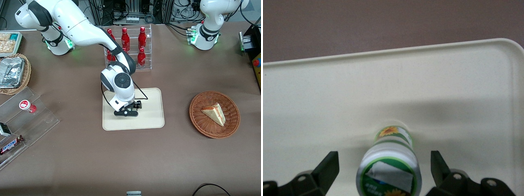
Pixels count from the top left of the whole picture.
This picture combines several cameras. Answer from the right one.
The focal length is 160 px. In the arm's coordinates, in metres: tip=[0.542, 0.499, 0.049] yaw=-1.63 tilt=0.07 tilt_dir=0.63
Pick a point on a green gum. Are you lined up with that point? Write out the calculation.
Green gum: pixel (390, 163)
Going straight down, the gripper lands at: (385, 152)
Gap right in the picture: about 0.007 m
Gap up in the picture: about 0.003 m
Picture right, in the arm's axes = (cos(yaw), sin(yaw)) = (cos(-1.63), sin(-1.63)) = (-0.059, -0.998)
Picture up, in the arm's axes = (-sin(yaw), cos(yaw)) = (0.998, -0.059)
Move = gap right * picture right + gap up * picture up = 0.007 * (-0.059, -0.998) + 0.003 * (0.998, -0.059) = (0.003, -0.007) m
Target = tip + move = (0.542, 0.499) + (0.003, -0.007) = (0.545, 0.492) m
Distance to move = sqrt(0.003^2 + (-0.007)^2) = 0.008 m
Lined up (within 0.02 m)? 0.008 < 0.02, so yes
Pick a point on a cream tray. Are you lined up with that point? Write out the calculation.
Cream tray: pixel (458, 81)
Going straight down, the gripper lands at: (385, 152)
Gap right in the picture: about 0.089 m
Gap up in the picture: about 0.068 m
Picture right, in the arm's axes = (cos(yaw), sin(yaw)) = (cos(-1.63), sin(-1.63)) = (-0.059, -0.998)
Picture up, in the arm's axes = (-sin(yaw), cos(yaw)) = (0.998, -0.059)
Move = gap right * picture right + gap up * picture up = 0.089 * (-0.059, -0.998) + 0.068 * (0.998, -0.059) = (0.063, -0.093) m
Target = tip + move = (0.542, 0.499) + (0.063, -0.093) = (0.605, 0.406) m
Distance to move = sqrt(0.063^2 + (-0.093)^2) = 0.112 m
Lined up (within 0.02 m)? 0.112 >= 0.02, so no
